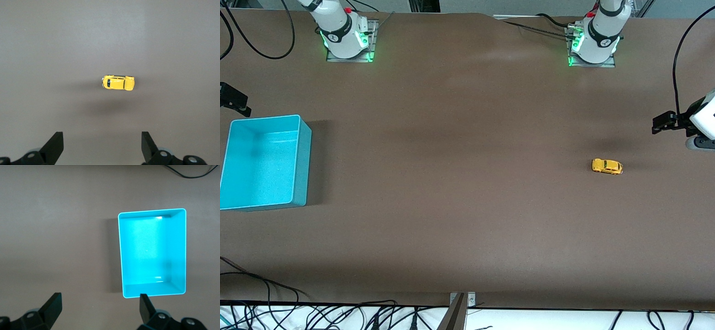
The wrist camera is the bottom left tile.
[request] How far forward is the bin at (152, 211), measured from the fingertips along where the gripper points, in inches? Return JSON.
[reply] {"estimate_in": 12.7}
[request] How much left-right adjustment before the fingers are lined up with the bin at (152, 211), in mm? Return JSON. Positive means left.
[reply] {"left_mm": -160}
